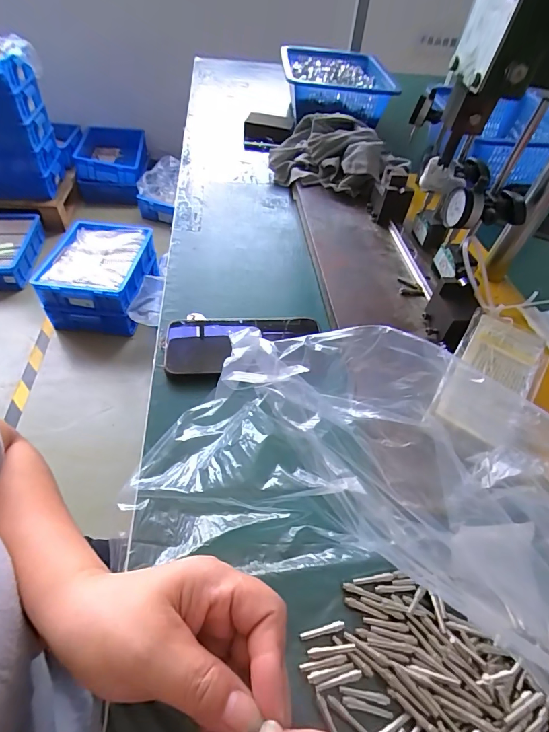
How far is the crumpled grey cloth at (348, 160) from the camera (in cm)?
63.7
